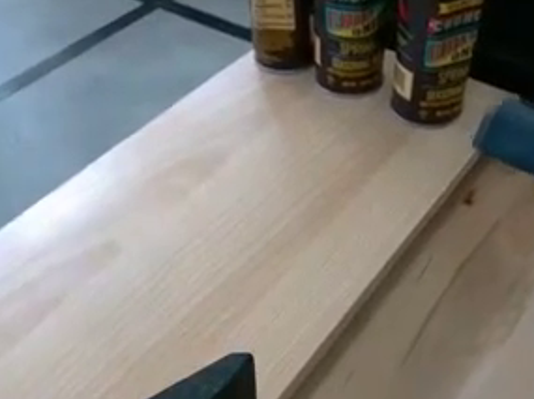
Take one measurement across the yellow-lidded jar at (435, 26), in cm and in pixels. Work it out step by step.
Physical span ≈ 4.7 cm
Edge pixels: (398, 23), (476, 30)
Span in pixels = √((476 - 398)² + (30 - 23)²) = 78 px
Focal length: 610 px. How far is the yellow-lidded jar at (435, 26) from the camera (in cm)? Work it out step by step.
Distance from the camera = focal length · physical span / span in pixels = 610 · 4.7 / 78 = 36.8 cm
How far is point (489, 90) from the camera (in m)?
0.433
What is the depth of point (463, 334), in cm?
35.6
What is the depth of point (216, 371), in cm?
9.5
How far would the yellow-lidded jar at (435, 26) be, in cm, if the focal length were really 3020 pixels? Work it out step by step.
Distance from the camera = focal length · physical span / span in pixels = 3020 · 4.7 / 78 = 182.0 cm
